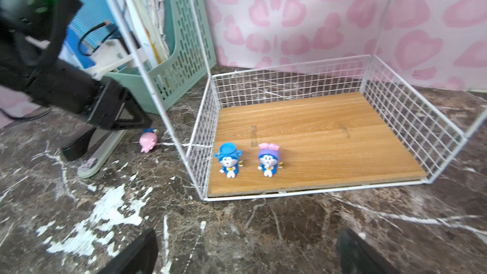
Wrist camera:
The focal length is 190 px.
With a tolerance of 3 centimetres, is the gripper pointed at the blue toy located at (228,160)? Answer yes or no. No
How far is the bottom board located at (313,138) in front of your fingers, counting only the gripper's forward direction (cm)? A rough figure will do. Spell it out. Twenty-one centimetres
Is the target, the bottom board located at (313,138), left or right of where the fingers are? Right
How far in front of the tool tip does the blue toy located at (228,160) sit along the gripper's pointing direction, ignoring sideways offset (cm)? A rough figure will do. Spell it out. Fourteen centimetres
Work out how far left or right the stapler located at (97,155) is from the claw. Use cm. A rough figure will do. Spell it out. Left by twenty-seven centimetres
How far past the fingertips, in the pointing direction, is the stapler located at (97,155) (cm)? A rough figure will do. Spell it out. Twenty-two centimetres
